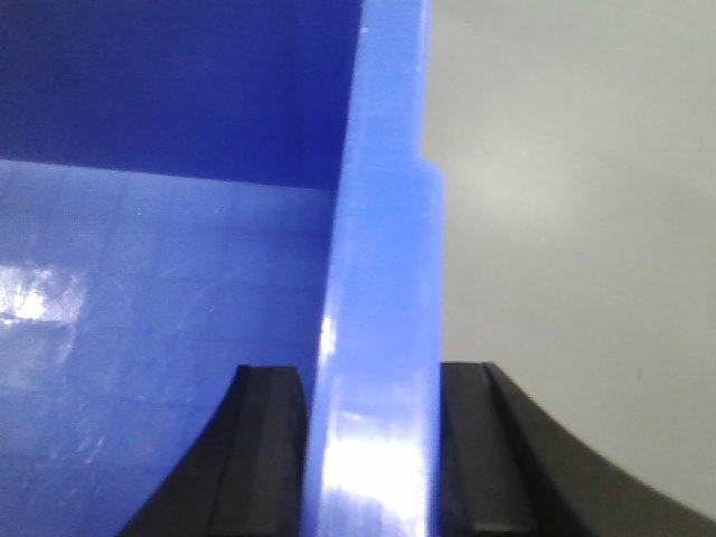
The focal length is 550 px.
Pixel [162, 332] is at a depth of 0.26 m.
The additional distance from the camera to pixel [285, 194], beyond pixel [520, 446], is 0.20 m.
The range from the camera to pixel [90, 263] is 0.27 m.
As the crow flies, pixel [309, 190] to pixel [205, 234] is 0.06 m.
